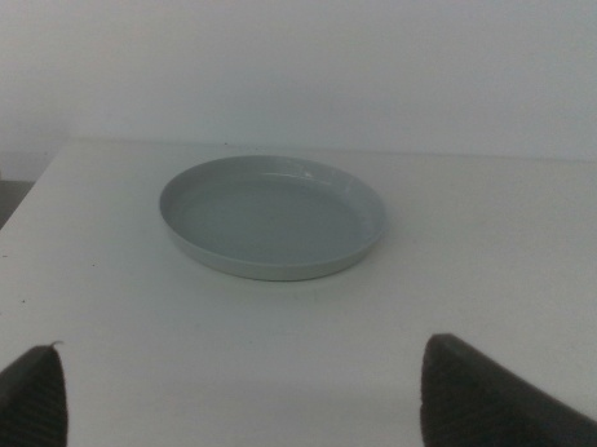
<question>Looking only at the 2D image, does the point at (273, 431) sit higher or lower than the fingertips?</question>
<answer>lower</answer>
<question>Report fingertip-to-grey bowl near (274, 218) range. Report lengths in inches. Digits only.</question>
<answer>14.5</answer>
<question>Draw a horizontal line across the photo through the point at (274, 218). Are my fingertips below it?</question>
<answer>yes</answer>
